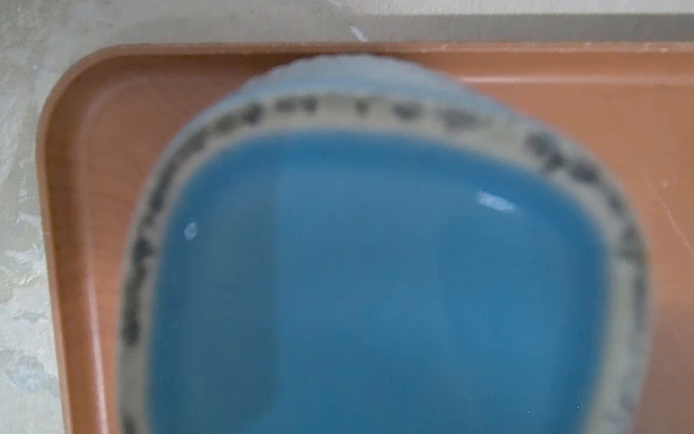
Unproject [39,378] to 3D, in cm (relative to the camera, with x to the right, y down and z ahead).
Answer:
(-12.6, 6.2, 14.8)

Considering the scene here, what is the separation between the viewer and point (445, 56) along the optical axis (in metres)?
0.127

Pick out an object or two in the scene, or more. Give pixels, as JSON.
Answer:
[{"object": "blue floral mug", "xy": [374, 351]}]

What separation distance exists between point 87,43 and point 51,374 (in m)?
0.122

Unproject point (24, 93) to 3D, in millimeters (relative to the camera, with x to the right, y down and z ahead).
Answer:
(-116, -42, 133)

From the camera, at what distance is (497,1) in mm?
136

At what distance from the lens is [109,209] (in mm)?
136

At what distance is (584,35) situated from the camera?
139 millimetres

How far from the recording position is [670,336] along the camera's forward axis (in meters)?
0.151

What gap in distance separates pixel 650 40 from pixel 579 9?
25 mm

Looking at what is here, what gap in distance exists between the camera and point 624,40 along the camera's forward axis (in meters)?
0.140

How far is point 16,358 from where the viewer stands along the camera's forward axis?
14.6 centimetres

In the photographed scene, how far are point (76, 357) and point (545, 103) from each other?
187 millimetres

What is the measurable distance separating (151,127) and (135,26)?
33 mm

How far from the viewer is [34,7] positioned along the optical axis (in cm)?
12.9
